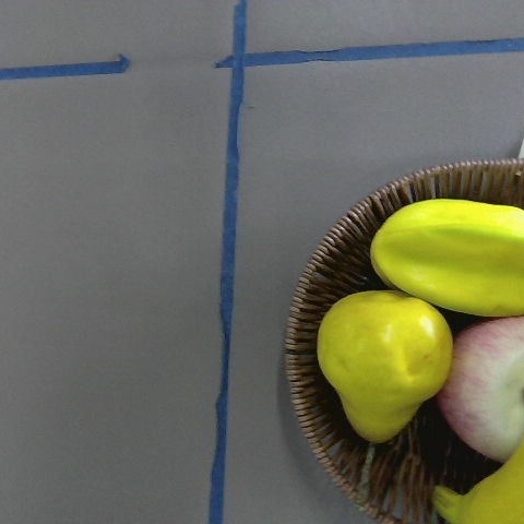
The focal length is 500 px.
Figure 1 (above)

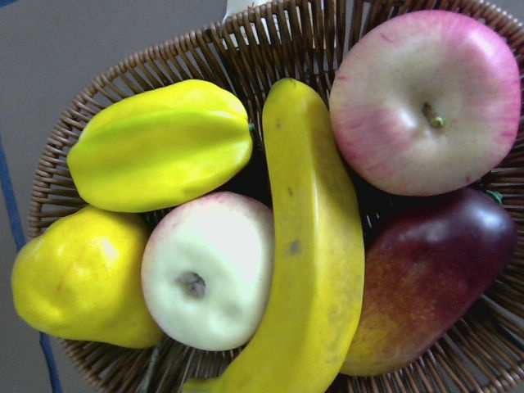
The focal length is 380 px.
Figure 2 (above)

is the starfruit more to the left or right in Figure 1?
right
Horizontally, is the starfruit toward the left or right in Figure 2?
left
